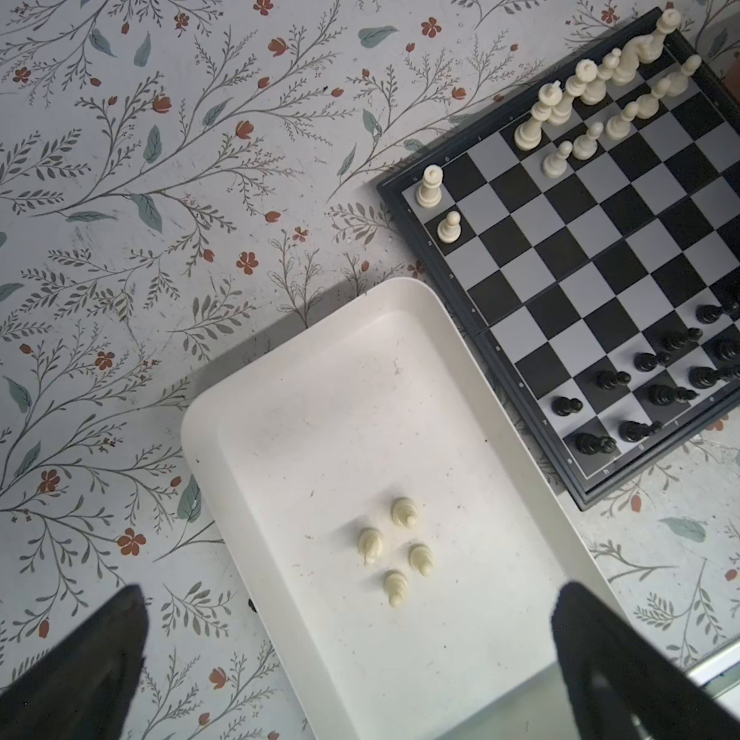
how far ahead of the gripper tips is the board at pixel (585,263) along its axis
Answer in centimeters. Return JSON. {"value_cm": 22.2}
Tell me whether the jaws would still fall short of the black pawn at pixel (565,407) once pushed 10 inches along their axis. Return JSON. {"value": false}
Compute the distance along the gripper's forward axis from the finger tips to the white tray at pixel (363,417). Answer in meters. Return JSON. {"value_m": 0.189}
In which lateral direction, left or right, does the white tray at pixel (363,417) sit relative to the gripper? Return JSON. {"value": "right"}
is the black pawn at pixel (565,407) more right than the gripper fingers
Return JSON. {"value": true}
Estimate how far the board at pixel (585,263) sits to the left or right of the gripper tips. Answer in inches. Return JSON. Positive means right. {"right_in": 6.5}
